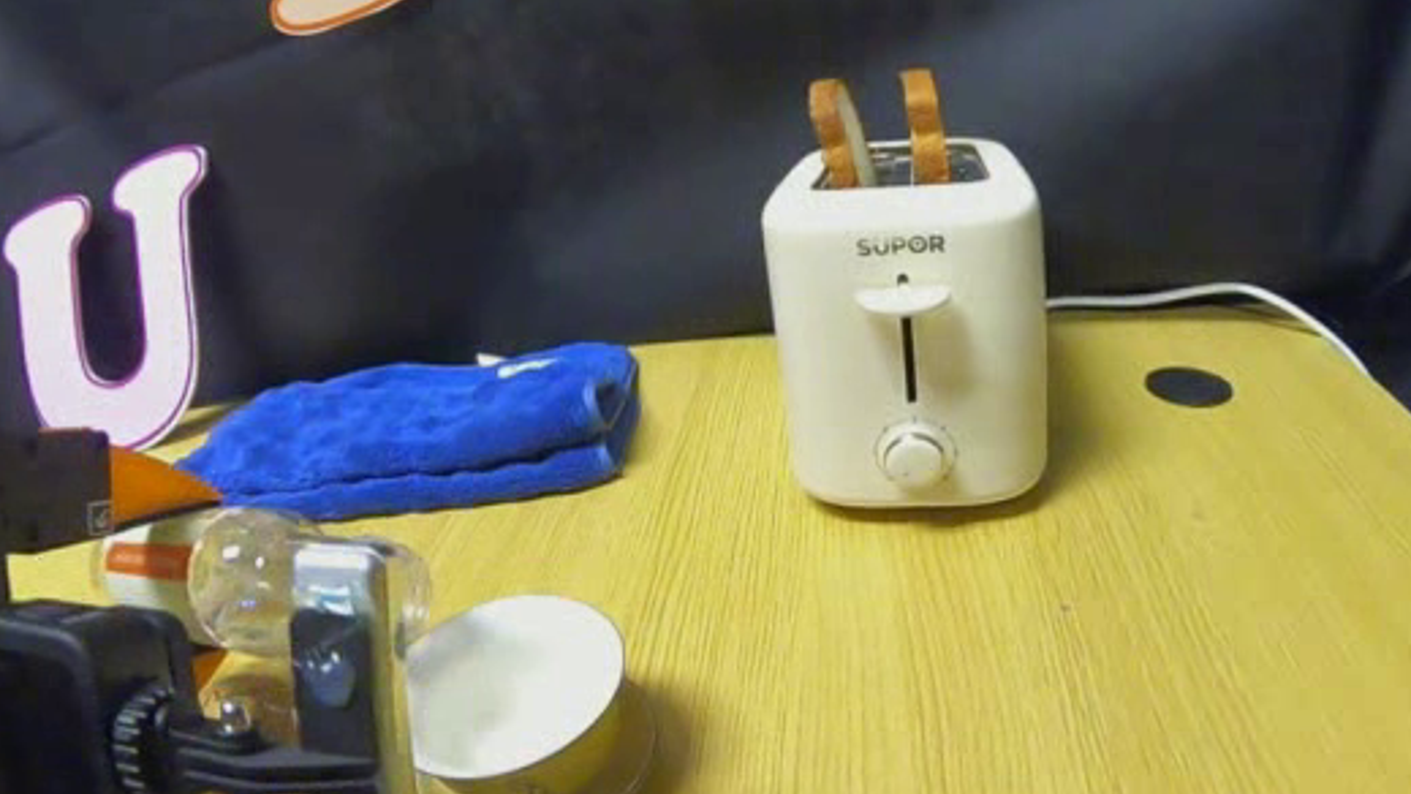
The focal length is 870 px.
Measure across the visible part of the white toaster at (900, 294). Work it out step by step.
Actual span ≈ 11.8 cm
Opposite edges: (774, 309), (1041, 278)
Apparent span = √((1041 − 774)² + (309 − 278)²) = 269 px
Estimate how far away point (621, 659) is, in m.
0.277
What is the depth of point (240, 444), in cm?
53.6
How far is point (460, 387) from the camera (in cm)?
60.2
